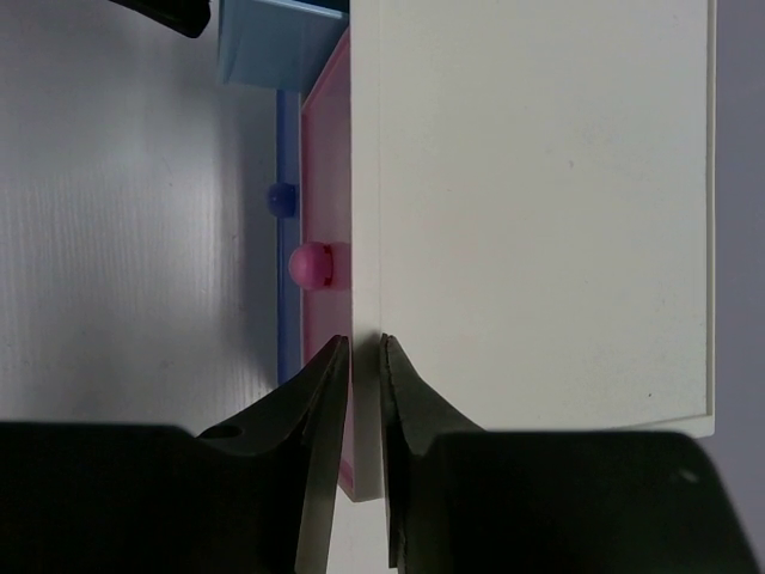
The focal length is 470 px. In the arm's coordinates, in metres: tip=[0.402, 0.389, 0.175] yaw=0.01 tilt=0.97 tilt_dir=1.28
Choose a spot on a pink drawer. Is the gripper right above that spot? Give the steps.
Pink drawer: pixel (324, 144)
Going straight down, the gripper lands at: (363, 346)
Error right in the image: about -0.005 m
Error up in the image: about 0.072 m
Image right, in the arm's axes = (cos(yaw), sin(yaw)) = (cos(0.01), sin(0.01)) = (1.000, 0.010)
Image up, in the arm's axes = (-sin(yaw), cos(yaw)) = (-0.010, 1.000)
Move = error right * image right + error up * image up = -0.005 * (1.000, 0.010) + 0.072 * (-0.010, 1.000) = (-0.006, 0.072) m
New position = tip + move = (0.402, 0.389) + (-0.006, 0.072) = (0.396, 0.461) m
Length of the move = sqrt((-0.006)^2 + 0.072^2) = 0.072 m
Lined up (within 0.02 m)? 0.072 >= 0.02, so no
